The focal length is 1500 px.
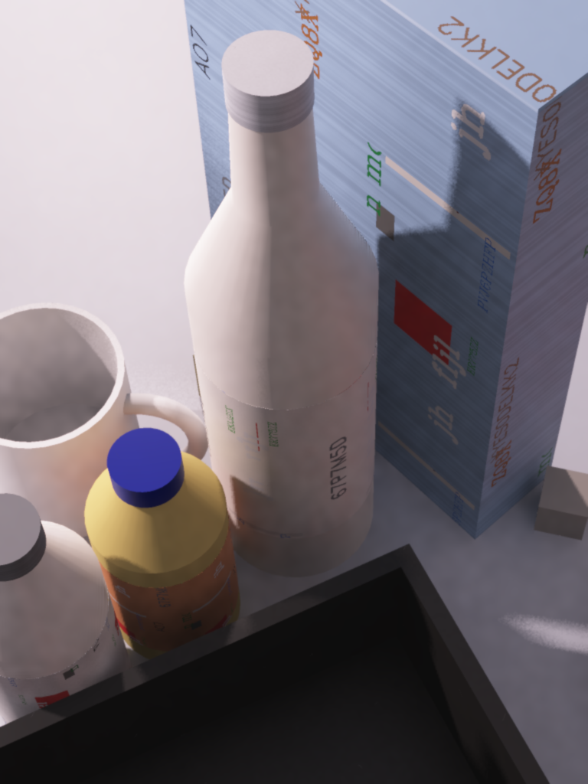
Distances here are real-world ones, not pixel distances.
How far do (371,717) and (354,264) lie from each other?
0.742 ft

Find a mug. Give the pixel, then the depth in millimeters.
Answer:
(59, 398), 768 millimeters

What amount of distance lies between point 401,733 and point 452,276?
0.710 ft

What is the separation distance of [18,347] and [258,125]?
0.27 meters

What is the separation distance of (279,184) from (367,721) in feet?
0.90

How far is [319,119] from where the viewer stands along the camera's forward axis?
59.4 cm

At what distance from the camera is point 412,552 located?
641 millimetres

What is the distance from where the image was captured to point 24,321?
27.94 inches

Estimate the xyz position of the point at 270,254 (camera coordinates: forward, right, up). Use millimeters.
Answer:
(539, -8, 49)

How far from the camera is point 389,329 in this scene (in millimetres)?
660

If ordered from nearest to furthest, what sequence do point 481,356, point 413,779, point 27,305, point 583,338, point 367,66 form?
point 367,66
point 481,356
point 413,779
point 27,305
point 583,338

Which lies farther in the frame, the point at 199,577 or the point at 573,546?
the point at 573,546

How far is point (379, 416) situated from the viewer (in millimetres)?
726

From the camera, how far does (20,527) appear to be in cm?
54.9

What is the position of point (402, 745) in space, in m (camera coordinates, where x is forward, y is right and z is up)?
(0.669, 0.048, -0.158)

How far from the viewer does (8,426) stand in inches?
29.95

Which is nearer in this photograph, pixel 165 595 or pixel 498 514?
pixel 165 595

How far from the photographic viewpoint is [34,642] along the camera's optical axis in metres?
0.57
